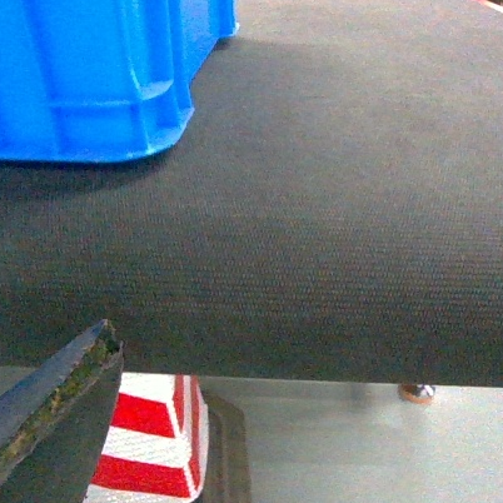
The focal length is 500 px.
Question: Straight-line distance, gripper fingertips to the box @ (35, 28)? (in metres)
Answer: Estimated at 0.163 metres.

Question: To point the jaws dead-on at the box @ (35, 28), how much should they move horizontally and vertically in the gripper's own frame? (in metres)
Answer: Shift 0.103 metres to the left and 0.040 metres up.

